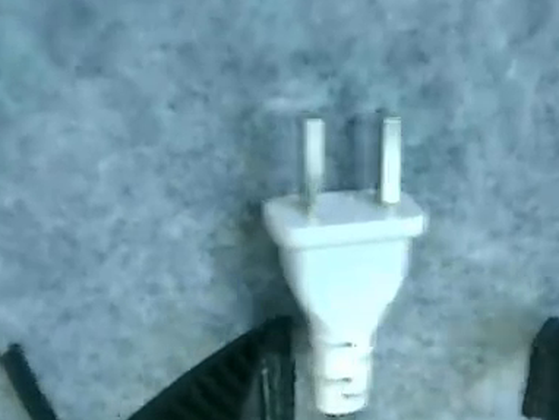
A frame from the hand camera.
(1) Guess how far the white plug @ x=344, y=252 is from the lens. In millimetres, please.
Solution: Close to 113 mm.
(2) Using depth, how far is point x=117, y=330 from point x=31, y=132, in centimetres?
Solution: Just about 3.9 cm.
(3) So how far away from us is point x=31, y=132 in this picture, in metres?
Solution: Close to 0.115 m.
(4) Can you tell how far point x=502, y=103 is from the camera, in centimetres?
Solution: It's about 10.9 cm away.
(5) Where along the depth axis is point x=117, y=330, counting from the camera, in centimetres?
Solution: Estimated at 12.7 cm.
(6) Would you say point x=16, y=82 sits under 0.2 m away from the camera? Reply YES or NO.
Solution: YES
